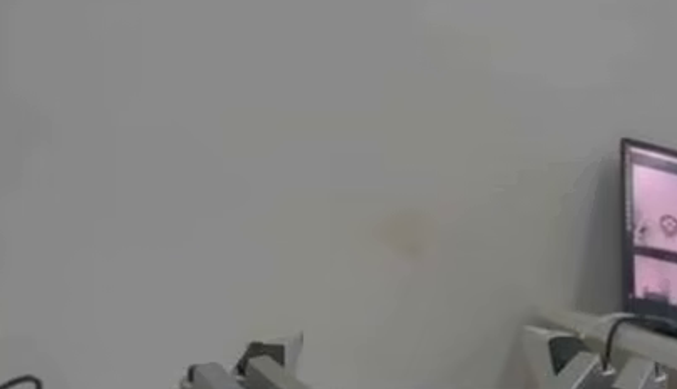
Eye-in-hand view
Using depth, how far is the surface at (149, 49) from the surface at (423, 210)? 402 mm
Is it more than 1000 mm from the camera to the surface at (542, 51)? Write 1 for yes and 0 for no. 0
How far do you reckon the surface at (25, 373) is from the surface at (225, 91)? 410 mm
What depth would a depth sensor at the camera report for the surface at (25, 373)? 680 mm
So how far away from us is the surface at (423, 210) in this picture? 719 mm
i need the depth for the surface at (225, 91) 722 mm
